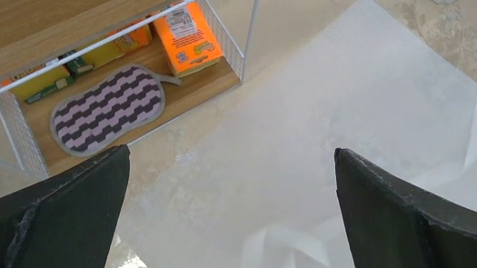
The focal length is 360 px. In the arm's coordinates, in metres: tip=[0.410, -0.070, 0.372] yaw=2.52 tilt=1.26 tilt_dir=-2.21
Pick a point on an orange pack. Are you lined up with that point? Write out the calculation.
Orange pack: pixel (184, 32)
Going straight down, the gripper lands at: (223, 223)
Gap right in the picture: about -0.063 m
Gap up in the picture: about 0.254 m
Picture right, in the arm's axes = (cos(yaw), sin(yaw)) = (cos(2.52), sin(2.52)) = (-0.813, 0.582)
Picture up, in the arm's axes = (-sin(yaw), cos(yaw)) = (-0.582, -0.813)
Move = gap right * picture right + gap up * picture up = -0.063 * (-0.813, 0.582) + 0.254 * (-0.582, -0.813) = (-0.097, -0.243) m
Target = tip + move = (0.410, -0.070) + (-0.097, -0.243) = (0.313, -0.313) m
Length of the move = sqrt((-0.097)^2 + (-0.243)^2) = 0.262 m
Lined up (within 0.02 m)? 0.262 >= 0.02, so no
